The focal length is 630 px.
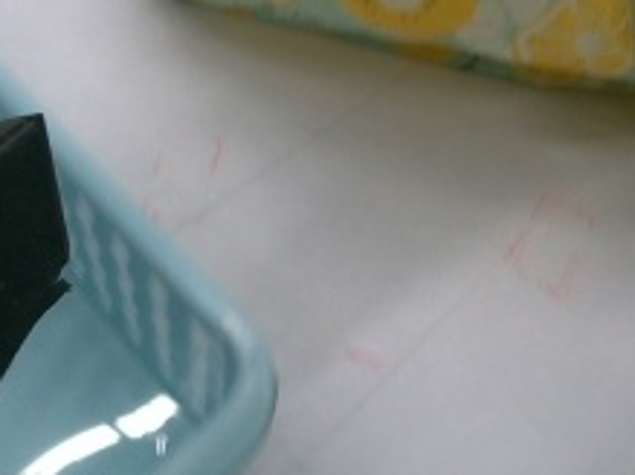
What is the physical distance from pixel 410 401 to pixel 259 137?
125 millimetres

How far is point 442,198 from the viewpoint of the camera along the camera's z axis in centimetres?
26.5

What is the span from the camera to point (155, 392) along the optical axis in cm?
20.6

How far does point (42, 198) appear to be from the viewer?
0.082 m

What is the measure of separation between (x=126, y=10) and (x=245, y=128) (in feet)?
0.301

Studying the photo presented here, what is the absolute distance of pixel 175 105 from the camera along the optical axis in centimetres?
27.2

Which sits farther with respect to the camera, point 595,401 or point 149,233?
point 595,401

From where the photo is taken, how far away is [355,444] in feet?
0.688

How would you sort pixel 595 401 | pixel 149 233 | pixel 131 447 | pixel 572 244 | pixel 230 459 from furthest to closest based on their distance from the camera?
pixel 572 244, pixel 595 401, pixel 131 447, pixel 149 233, pixel 230 459

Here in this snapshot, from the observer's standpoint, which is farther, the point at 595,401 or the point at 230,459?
the point at 595,401

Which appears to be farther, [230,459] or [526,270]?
[526,270]

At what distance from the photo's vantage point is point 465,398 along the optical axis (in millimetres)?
222

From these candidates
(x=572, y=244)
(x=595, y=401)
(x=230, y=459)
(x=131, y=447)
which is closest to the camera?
(x=230, y=459)

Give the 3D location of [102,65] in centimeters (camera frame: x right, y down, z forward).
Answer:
(-9.6, -7.7, 27.9)

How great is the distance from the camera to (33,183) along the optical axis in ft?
0.262

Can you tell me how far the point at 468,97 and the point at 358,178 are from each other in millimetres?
76

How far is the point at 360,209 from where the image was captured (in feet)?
0.842

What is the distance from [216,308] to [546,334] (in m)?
0.149

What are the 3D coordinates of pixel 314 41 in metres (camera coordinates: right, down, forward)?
(-0.001, -0.096, 0.303)

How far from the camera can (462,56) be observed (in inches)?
11.65

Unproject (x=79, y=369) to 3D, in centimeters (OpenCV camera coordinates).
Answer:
(-7.6, 4.2, 20.7)

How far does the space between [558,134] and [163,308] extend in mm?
212

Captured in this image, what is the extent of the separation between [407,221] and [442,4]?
0.093 m
